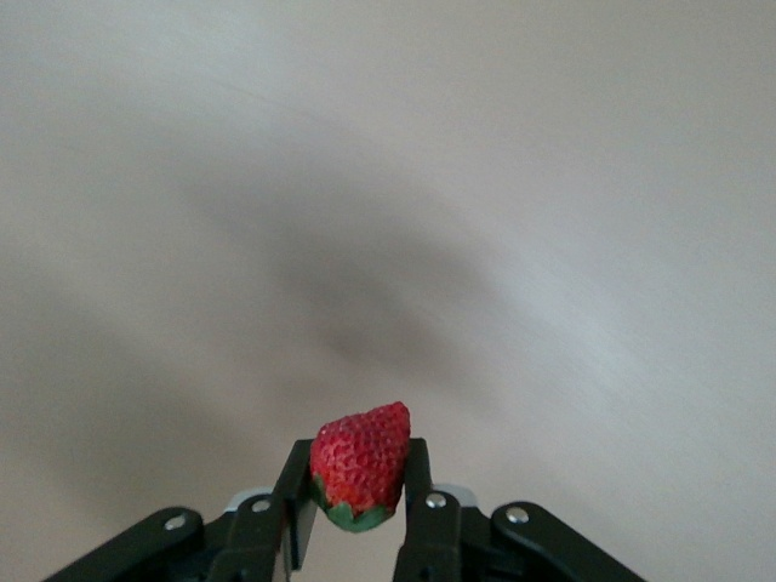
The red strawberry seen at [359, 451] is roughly 3cm across.
